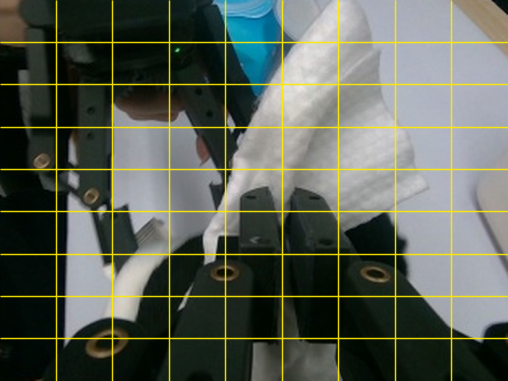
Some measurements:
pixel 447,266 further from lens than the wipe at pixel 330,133 Yes
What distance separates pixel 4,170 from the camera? 49.0cm
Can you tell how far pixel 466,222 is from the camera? 30.2cm
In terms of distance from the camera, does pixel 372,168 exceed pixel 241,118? No
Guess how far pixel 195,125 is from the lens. 15.7cm
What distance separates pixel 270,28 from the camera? 33.7cm
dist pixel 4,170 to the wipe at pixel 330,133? 53.0cm
